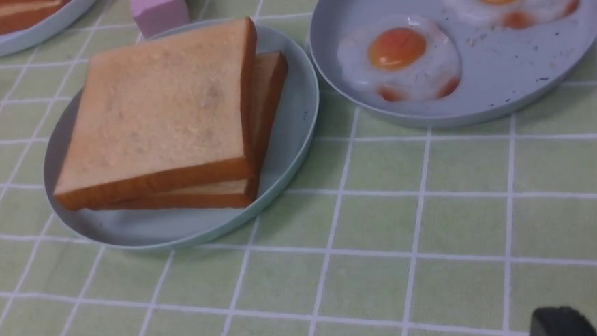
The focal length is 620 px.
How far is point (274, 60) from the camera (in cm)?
41.3
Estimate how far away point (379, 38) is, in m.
0.41
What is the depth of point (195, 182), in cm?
35.2
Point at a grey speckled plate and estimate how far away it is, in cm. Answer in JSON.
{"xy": [516, 61], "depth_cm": 38.3}
